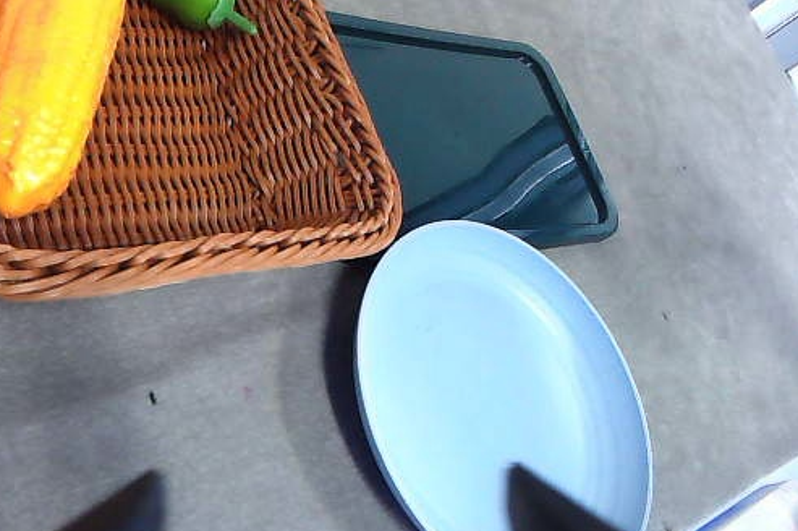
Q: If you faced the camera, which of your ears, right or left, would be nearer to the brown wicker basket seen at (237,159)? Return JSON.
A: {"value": "right"}
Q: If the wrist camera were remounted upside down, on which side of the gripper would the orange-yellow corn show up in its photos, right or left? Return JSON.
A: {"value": "right"}
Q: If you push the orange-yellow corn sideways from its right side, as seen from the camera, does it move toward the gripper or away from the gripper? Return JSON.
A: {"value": "away from the gripper"}
